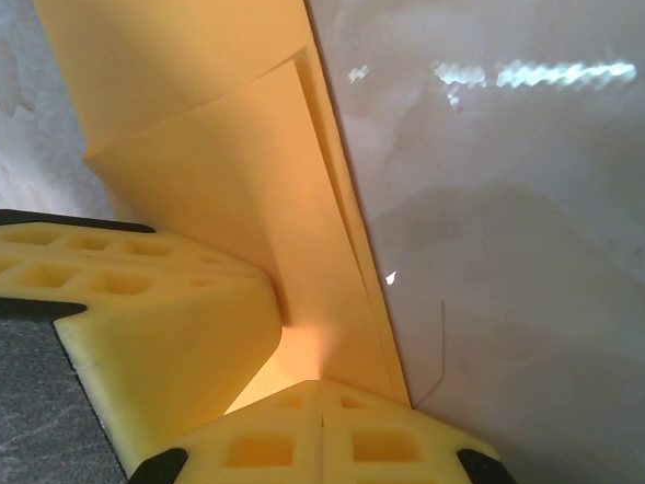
**Question:** Find the real distance, not the image one, between point (95, 337) and point (159, 134).
A: 2.6 cm B: 5.2 cm
**Answer:** B

**Question:** which one closer to camera, point (193, 210) or point (3, 405)?
A: point (3, 405) B: point (193, 210)
**Answer:** A

**Question:** Distance of point (95, 337) from the lens?
A: 12.9 cm B: 6.1 cm
**Answer:** B

**Question:** Is point (159, 134) or is point (508, 175) the farther one from the camera?
A: point (159, 134) B: point (508, 175)
**Answer:** A

**Question:** Please verify whether the lens is less than 22 cm from point (216, 192).
A: No B: Yes
**Answer:** B

**Question:** 3 cm — is point (220, 333) closer than that to the camera?
A: Yes B: No
**Answer:** B

